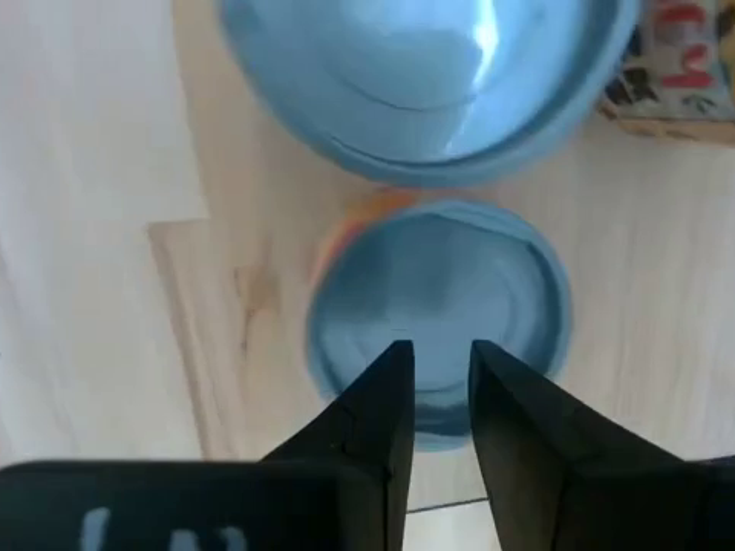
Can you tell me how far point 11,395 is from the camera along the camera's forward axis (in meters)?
0.192

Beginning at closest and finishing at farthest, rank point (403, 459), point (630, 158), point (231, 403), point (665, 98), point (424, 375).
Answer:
point (403, 459), point (665, 98), point (424, 375), point (630, 158), point (231, 403)

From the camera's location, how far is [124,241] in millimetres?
179

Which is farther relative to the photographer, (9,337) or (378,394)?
(9,337)

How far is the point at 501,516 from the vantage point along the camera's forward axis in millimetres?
82

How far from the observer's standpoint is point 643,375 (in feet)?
0.610

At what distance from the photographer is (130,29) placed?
0.160m

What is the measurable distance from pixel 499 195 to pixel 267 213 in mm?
82

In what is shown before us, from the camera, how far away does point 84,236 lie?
6.99 inches

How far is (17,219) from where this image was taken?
17.3 centimetres

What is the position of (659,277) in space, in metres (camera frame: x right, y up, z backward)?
(0.105, -0.001, -0.173)

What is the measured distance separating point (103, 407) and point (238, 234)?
0.087 metres

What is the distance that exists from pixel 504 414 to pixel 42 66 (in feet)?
0.559

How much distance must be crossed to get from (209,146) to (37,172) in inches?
2.17

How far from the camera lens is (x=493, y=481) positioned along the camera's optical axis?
0.279ft

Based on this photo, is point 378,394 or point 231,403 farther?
point 231,403

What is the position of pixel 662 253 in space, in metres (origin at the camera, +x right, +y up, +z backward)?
(0.104, 0.008, -0.170)
